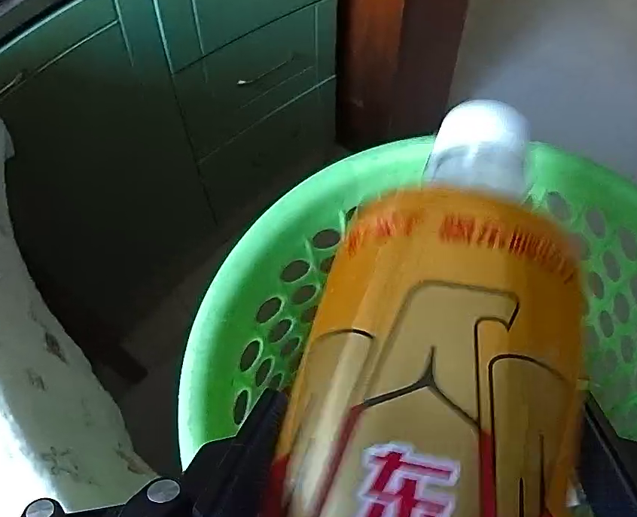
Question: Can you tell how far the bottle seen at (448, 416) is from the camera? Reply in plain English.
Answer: The bottle seen at (448, 416) sits about 3.0 inches away.

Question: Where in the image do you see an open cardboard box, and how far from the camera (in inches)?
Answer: I can't see the open cardboard box here.

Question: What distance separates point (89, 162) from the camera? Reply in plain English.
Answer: Roughly 27.0 inches from the viewpoint.

